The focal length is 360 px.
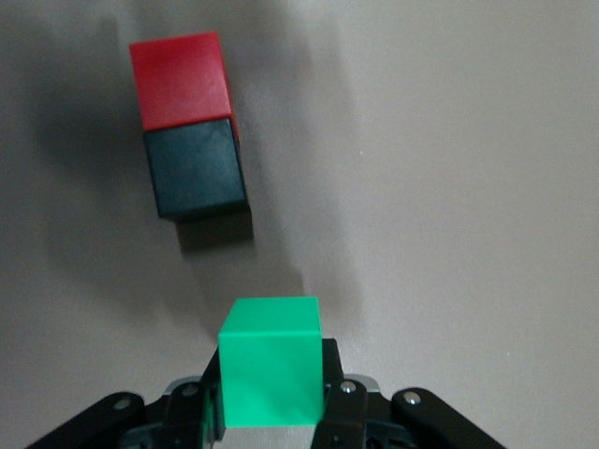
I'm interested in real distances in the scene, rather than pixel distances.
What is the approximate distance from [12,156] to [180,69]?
3.87 inches

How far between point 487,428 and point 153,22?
0.27 metres

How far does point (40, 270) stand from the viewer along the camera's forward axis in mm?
169

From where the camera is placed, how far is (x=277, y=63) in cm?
18.3

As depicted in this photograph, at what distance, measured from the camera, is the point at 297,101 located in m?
0.18

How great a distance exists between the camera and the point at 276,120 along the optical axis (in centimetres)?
18.2

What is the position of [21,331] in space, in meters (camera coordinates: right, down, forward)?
(-0.130, 0.049, 0.167)

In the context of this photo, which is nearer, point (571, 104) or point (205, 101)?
point (205, 101)

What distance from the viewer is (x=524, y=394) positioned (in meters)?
0.19

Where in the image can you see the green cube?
(272,359)

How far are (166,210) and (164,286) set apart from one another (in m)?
0.05

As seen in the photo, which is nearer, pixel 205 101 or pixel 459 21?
pixel 205 101

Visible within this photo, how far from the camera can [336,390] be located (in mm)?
115

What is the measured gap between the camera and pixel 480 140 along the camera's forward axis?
0.19 metres

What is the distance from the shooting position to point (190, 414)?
10.0 centimetres

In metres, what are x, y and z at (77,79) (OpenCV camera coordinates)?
(-0.108, -0.070, 0.173)

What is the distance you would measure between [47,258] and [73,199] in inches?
1.19

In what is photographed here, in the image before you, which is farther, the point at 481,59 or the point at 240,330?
the point at 481,59
